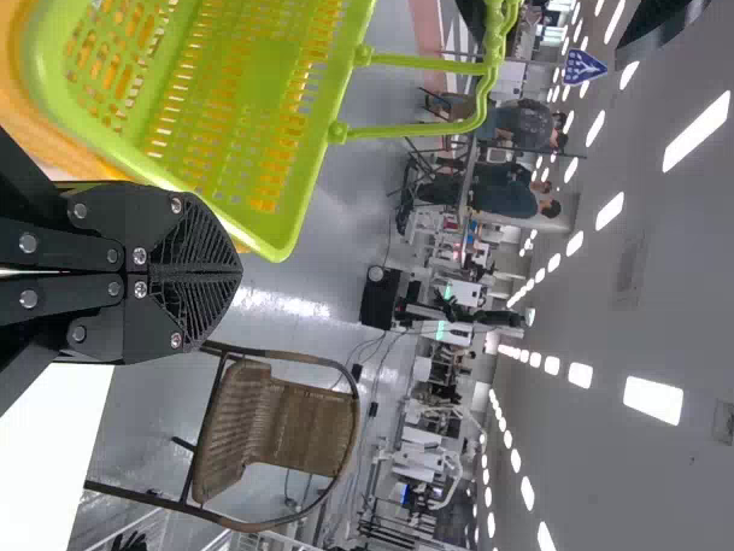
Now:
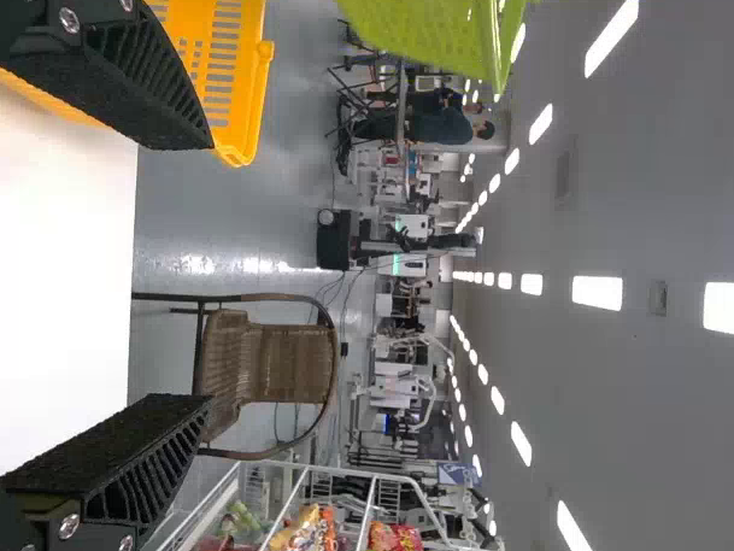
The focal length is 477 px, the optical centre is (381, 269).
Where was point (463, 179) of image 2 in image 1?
[522, 252]
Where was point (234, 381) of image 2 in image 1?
[244, 437]
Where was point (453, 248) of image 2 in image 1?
[501, 326]
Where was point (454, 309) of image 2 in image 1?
[495, 384]
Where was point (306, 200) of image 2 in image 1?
[359, 254]
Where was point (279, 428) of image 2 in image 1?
[289, 485]
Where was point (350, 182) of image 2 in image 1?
[406, 242]
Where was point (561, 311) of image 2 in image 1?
[609, 411]
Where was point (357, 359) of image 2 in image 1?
[385, 421]
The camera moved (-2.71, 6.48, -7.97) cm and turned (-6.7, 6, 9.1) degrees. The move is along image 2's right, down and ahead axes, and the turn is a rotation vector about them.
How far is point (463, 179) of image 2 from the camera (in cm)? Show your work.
In image 1: (522, 252)
Lens distortion: small
Corrected for the turn = (522, 252) rotated by (6.7, -6, -9.1) degrees = (462, 179)
Disparity in x = 462 − 463 = -1 px, too small to triangulate
Estimated depth ≈ 933.5 cm
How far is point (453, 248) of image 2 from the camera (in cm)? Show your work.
In image 1: (501, 326)
Lens distortion: small
Corrected for the turn = (501, 326) rotated by (6.7, -6, -9.1) degrees = (452, 254)
Disparity in y = 254 − 248 = 6 px, too small to triangulate
Estimated depth ≈ 456.1 cm
